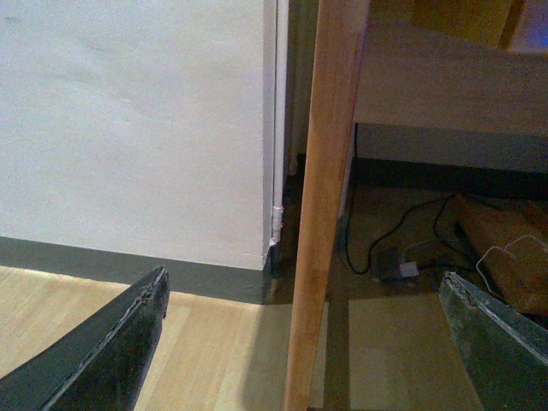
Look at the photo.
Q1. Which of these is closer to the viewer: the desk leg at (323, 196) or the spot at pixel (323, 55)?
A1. The spot at pixel (323, 55)

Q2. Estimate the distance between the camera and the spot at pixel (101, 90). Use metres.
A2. ~0.638 m

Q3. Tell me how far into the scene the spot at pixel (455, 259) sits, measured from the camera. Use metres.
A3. ~1.190 m

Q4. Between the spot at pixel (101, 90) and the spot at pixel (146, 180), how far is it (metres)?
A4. ~0.193 m

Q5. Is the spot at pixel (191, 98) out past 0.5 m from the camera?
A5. Yes

